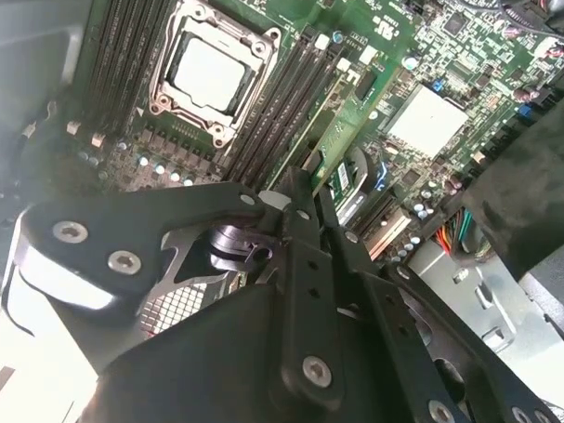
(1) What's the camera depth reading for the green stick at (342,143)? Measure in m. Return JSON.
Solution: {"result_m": 0.153}
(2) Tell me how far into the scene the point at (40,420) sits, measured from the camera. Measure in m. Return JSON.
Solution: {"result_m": 1.419}
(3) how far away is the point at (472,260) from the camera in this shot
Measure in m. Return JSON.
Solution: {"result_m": 0.274}
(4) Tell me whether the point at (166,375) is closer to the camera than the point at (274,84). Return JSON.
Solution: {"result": true}
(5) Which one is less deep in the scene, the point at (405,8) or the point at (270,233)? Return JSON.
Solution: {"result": "point at (270,233)"}
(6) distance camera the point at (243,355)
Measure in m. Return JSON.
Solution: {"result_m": 0.071}
